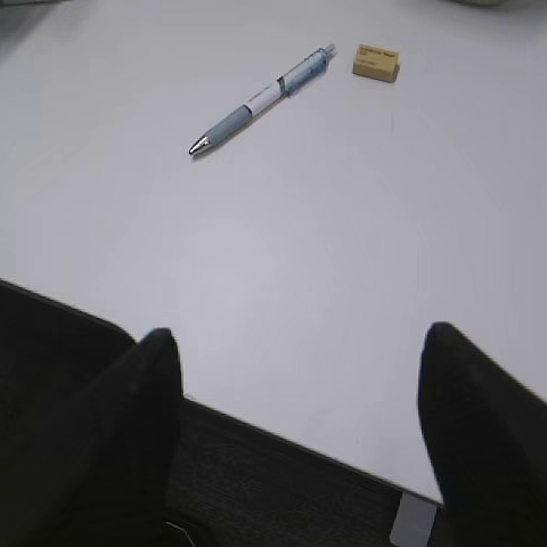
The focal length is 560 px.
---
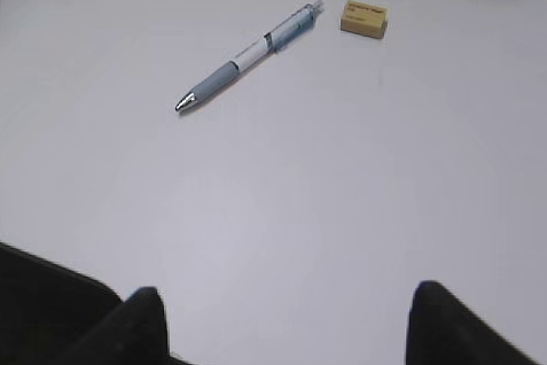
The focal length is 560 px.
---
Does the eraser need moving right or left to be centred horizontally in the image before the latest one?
Left

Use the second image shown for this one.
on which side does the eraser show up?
Right

